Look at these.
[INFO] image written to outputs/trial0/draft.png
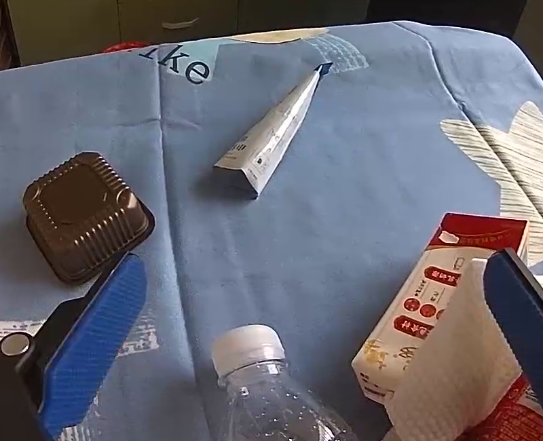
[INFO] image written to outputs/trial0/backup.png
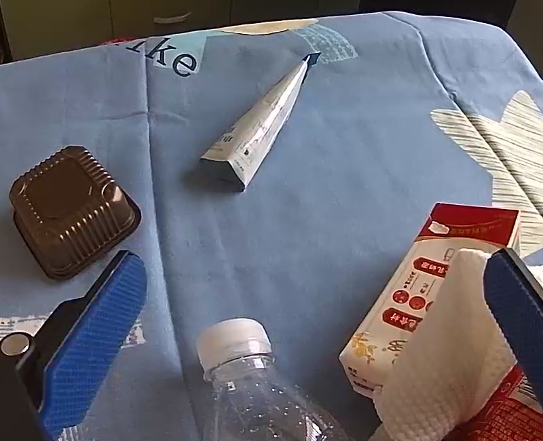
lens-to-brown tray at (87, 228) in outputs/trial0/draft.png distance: 209 mm
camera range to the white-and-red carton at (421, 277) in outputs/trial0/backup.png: 195 mm
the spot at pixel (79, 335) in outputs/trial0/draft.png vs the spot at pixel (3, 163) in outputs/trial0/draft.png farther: the spot at pixel (3, 163) in outputs/trial0/draft.png
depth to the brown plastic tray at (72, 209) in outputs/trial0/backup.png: 208 mm
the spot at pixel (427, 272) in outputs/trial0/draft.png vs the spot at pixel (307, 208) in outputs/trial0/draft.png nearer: the spot at pixel (427, 272) in outputs/trial0/draft.png
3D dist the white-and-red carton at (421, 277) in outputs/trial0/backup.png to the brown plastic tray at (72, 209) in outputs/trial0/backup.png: 182 mm
